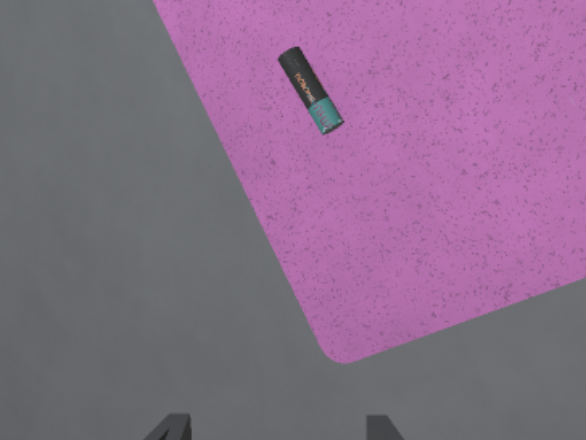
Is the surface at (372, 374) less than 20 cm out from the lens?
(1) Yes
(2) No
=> 2
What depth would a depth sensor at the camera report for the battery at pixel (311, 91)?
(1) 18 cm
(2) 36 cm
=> 2
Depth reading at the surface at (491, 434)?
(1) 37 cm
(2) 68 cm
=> 1
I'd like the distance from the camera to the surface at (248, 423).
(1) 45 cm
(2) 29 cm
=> 1
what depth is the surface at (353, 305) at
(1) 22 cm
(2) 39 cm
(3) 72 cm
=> 2
